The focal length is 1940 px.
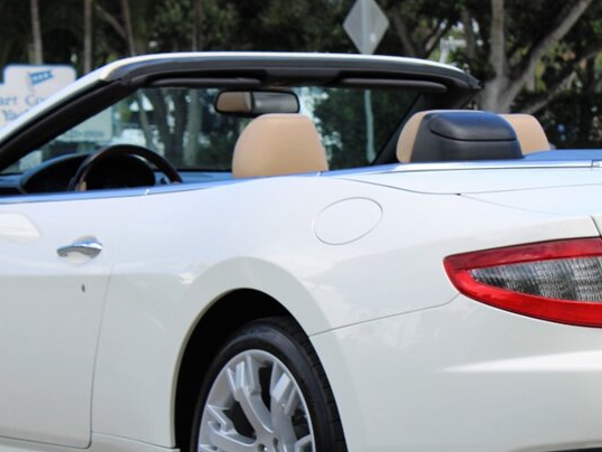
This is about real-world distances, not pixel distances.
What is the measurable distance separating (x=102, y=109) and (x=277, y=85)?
2.05ft

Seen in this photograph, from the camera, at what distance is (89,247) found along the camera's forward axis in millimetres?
5535

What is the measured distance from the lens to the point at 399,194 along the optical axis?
4674mm

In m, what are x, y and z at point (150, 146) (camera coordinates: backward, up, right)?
(-6.52, 0.27, -0.50)

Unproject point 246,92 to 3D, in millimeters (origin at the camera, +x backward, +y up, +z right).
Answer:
(-6453, 441, -180)

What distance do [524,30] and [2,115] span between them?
51.0 ft

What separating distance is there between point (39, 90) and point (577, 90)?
1878cm

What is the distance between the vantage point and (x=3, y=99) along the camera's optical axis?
2514cm

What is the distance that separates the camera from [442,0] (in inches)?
1543

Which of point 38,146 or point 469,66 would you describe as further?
point 469,66

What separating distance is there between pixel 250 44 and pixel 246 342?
41.8 m

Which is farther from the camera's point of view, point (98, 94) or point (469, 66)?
point (469, 66)

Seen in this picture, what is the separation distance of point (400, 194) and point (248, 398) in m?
0.68

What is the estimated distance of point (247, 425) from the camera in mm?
5007

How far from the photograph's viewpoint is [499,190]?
15.1 ft

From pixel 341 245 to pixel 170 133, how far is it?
1.98 meters

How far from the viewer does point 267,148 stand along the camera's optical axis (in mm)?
5527

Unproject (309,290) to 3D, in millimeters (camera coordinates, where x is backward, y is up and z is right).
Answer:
(-4686, -155, 22)

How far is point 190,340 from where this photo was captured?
518 cm

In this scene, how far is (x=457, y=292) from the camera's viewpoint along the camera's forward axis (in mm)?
4368
